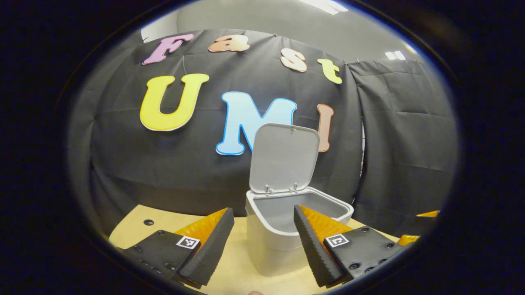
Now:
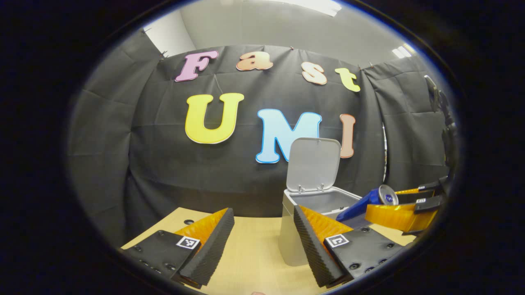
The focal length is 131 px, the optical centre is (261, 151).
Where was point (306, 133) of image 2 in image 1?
[277, 121]
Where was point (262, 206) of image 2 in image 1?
[225, 205]
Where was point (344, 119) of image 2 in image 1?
[322, 109]
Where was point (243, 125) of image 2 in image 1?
[204, 109]
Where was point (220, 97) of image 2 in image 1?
[182, 78]
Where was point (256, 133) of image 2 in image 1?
[218, 119]
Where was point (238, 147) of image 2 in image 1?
[197, 136]
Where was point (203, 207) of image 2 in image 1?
[163, 206]
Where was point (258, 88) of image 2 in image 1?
[227, 70]
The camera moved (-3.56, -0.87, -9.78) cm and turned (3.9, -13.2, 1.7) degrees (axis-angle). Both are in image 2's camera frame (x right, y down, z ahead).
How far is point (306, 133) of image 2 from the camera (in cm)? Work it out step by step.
Same point in image 1: (277, 121)
Lens distortion: small
Corrected for the turn = (277, 121) rotated by (-3.9, 13.2, -1.7) degrees = (308, 128)
Shift in y = 128 - 133 = -5 px, too small to triangulate
Depth ≈ 65.4 cm
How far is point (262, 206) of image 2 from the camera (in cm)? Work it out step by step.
Same point in image 1: (225, 205)
Lens distortion: too large to triangulate
Depth ≈ 64.5 cm
